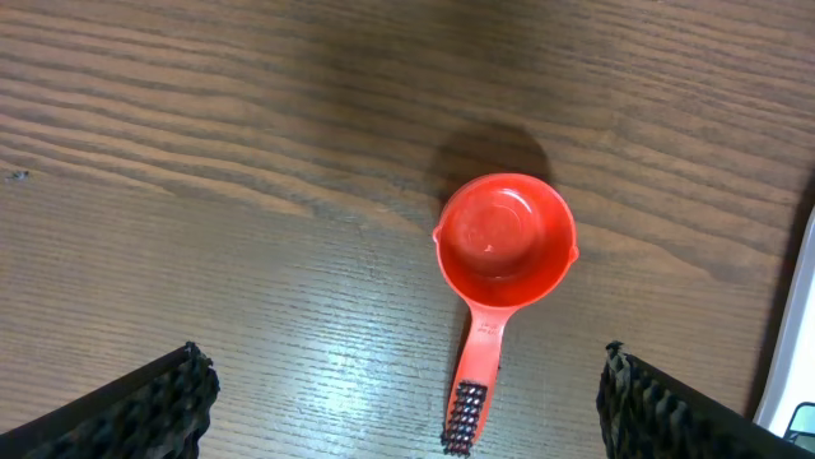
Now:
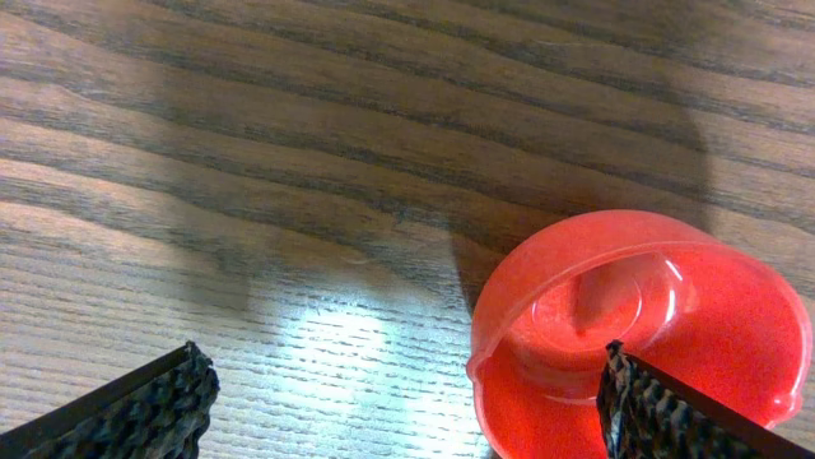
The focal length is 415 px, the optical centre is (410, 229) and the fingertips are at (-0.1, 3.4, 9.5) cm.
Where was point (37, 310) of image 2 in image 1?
[221, 237]
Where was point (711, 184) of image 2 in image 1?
[552, 172]
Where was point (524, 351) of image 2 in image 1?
[462, 251]
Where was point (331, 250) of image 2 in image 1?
[370, 204]
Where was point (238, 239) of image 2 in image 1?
[325, 198]
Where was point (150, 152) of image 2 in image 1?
[288, 156]
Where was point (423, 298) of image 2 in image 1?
[415, 230]
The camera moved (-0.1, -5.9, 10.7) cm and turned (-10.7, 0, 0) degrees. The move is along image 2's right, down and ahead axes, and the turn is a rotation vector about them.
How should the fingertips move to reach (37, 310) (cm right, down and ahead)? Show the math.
Match in image 1: (221, 237)
Lens distortion: small
Without the rotation = (221, 237) rotated by (10.7, 0, 0) degrees = (218, 159)
Shift in x = 218 − 37 = 181 px
Pixels from centre = 218 − 410 = -192 px
Depth = (focal length × move right − pixels from centre × move ahead) ÷ shift = (415 × (-0.1) − (-192) × 10.7) ÷ 181 = (-41.5 − (-2054.4)) ÷ 181 = 2012.9 ÷ 181 = 11.1 cm
Right of the camera = (x − centre x) × depth ÷ focal length = (37 − 410) × 11.1 ÷ 415 = -10.0 cm
Down from the camera = (y − centre y) × depth ÷ focal length = (310 − 229) × 11.1 ÷ 415 = 2.2 cm
From the fingertips = (right, down, depth) − fingertips = (-10.0, 2.2, 11.1) − (-0.1, 3.4, 9.5) = (-9.9, -1.2, 1.6) cm
Between the fingers? no
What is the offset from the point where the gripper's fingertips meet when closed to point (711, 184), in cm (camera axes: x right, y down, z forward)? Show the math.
Match in image 1: (552, 172)
Lens distortion: small
Without the rotation = (552, 172) rotated by (10.7, 0, 0) degrees = (558, 90)
Shift in x = 558 − 711 = -153 px
Pixels from centre = 558 − 410 = 148 px
Depth = (focal length × move right − pixels from centre × move ahead) ÷ shift = (415 × (-0.1) − 148 × 10.7) ÷ (-153) = (-41.5 − 1583.6) ÷ (-153) = -1625.1 ÷ (-153) = 10.6 cm
Right of the camera = (x − centre x) × depth ÷ focal length = (711 − 410) × 10.6 ÷ 415 = 7.7 cm
Down from the camera = (y − centre y) × depth ÷ focal length = (184 − 229) × 10.6 ÷ 415 = -1.1 cm
From the fingertips = (right, down, depth) − fingertips = (7.7, -1.1, 10.6) − (-0.1, 3.4, 9.5) = (7.8, -4.5, 1.1) cm
Between the fingers? no
